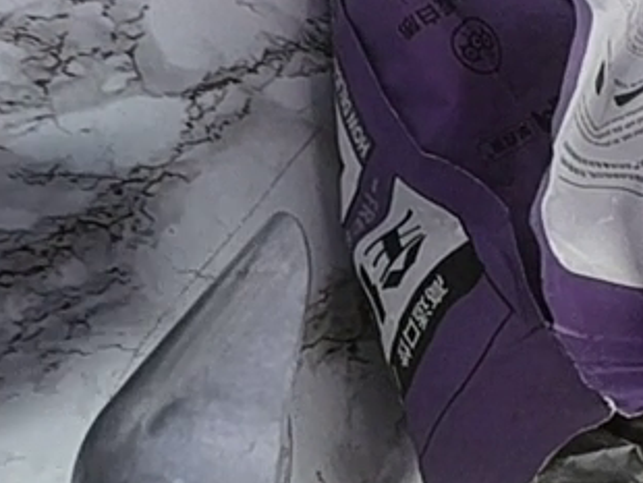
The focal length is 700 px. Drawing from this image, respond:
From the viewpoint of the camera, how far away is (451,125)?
8.92 inches

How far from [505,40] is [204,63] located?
11.9cm

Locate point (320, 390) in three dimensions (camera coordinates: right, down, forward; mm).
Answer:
(0, 59, 274)

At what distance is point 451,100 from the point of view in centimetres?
22.8

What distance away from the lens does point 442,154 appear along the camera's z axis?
0.737ft

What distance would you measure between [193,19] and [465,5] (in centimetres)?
11.0

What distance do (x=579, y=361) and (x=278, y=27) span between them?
0.214 metres

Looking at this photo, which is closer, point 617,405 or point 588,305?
point 617,405

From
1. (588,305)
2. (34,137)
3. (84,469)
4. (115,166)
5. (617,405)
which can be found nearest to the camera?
(84,469)

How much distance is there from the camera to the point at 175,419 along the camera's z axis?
10.6 centimetres

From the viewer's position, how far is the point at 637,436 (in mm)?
259

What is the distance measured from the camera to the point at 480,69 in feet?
0.737

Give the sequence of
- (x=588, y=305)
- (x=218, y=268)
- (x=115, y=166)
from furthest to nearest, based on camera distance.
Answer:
(x=218, y=268) → (x=115, y=166) → (x=588, y=305)

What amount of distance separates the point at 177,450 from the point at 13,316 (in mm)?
110

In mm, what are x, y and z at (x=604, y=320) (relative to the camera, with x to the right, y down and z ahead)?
(74, 20, 172)

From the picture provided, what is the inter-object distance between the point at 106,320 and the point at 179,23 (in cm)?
12.5

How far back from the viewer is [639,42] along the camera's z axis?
22.6 centimetres

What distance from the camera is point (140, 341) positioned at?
0.719 feet

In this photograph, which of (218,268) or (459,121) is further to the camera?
(218,268)

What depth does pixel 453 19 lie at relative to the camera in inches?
9.29

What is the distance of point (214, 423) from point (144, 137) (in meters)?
0.157

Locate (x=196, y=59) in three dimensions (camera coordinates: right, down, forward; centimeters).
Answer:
(-4.9, -7.3, 26.9)

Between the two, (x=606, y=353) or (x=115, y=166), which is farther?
(x=115, y=166)
